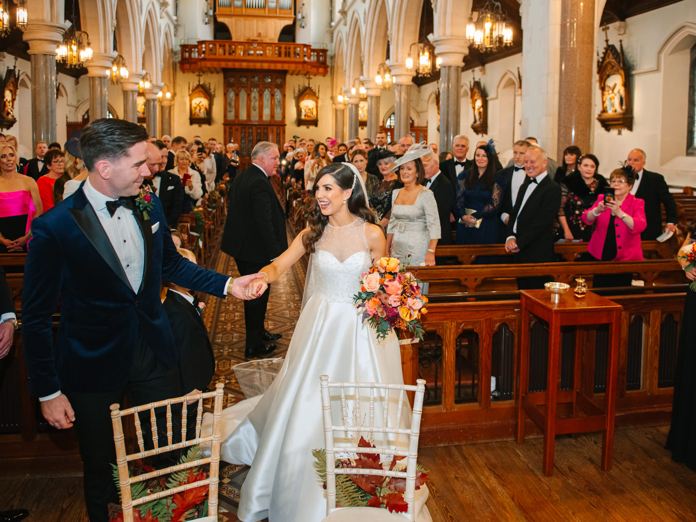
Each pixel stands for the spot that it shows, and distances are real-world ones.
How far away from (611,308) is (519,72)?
13392 mm

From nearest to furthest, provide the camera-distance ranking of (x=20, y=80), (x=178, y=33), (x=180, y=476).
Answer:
1. (x=180, y=476)
2. (x=20, y=80)
3. (x=178, y=33)

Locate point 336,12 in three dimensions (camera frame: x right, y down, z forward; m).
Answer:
(-0.44, -9.76, 24.16)

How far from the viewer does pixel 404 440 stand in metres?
3.06

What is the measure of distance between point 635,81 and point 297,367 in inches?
436

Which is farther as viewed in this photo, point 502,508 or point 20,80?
point 20,80

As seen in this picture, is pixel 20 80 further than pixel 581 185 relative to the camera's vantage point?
Yes

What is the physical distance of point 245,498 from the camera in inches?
117

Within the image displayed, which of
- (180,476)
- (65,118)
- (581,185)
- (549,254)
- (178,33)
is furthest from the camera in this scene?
(178,33)

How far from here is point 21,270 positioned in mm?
4926

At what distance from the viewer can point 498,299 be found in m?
4.18

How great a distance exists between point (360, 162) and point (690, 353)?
4.22 m

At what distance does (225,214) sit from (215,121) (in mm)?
12061

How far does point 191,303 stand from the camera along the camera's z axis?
3100 mm

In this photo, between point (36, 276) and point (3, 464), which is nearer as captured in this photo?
point (36, 276)

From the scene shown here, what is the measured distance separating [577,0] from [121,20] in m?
12.7

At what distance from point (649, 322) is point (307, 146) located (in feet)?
38.2

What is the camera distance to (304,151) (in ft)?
43.8

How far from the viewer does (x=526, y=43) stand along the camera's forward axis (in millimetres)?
7746

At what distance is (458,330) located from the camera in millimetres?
3820

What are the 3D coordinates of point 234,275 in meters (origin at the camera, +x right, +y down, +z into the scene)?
(-1.61, 0.20, 8.71)

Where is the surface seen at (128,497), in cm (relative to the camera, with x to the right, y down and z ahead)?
(-66, 72, 186)

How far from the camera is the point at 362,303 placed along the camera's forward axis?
292 cm
